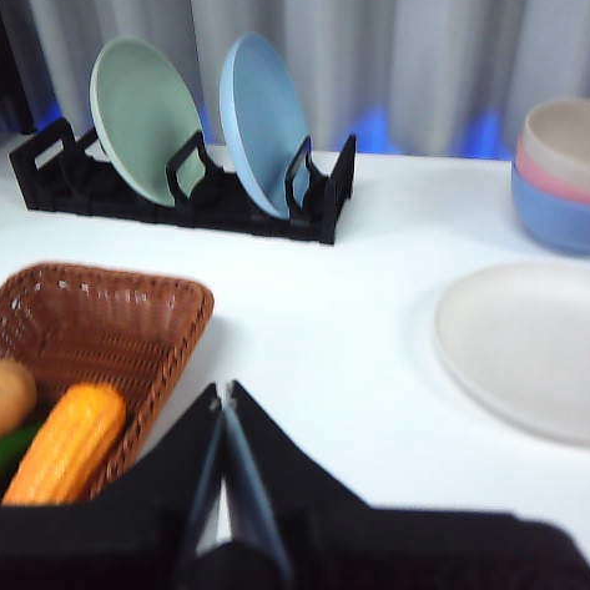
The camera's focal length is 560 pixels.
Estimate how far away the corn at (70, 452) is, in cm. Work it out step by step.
Real size ≈ 4.7 cm
Edges: (37, 431), (96, 469)
Size in the image = √((96 − 37)² + (469 − 431)²) = 70 px
Depth = focal length × real size ÷ size in the image = 560 × 4.7 ÷ 70 = 37.6 cm
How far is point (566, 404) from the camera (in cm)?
42.7
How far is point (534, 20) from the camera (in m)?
0.653
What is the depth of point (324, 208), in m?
0.604
